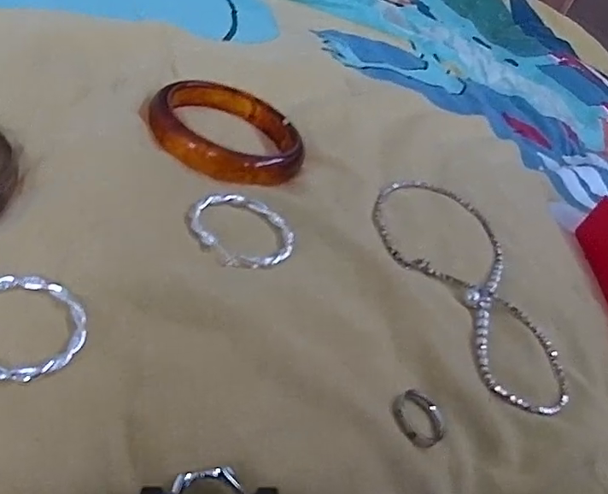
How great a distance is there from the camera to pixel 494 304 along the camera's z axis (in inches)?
9.36

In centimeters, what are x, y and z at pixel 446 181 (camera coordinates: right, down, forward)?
(8.5, -4.1, 30.7)

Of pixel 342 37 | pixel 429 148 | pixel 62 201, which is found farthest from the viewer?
pixel 342 37

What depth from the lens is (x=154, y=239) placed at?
17.7 centimetres

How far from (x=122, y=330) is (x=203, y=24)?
11.33 inches

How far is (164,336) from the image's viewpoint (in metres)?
0.148

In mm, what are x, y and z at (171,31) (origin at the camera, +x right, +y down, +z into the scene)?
(-79, -145, 318)

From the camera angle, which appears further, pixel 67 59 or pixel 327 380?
pixel 67 59

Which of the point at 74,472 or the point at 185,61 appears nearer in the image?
the point at 74,472

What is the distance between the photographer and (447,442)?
165 millimetres

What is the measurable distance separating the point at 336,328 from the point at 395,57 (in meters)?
0.373

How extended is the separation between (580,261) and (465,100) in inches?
8.15

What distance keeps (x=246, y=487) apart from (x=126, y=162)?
0.452 feet

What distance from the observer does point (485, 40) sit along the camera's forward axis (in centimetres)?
92.3

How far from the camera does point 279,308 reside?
0.580 feet

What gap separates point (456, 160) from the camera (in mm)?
338

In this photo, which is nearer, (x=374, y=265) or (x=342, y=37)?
(x=374, y=265)

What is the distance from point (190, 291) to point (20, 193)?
0.074 m

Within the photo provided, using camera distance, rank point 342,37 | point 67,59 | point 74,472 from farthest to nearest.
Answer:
1. point 342,37
2. point 67,59
3. point 74,472

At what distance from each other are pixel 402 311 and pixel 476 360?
0.037 metres

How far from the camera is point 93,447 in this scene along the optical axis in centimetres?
11.3

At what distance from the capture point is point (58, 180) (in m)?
0.182

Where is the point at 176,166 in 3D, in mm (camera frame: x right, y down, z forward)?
(-52, -35, 213)
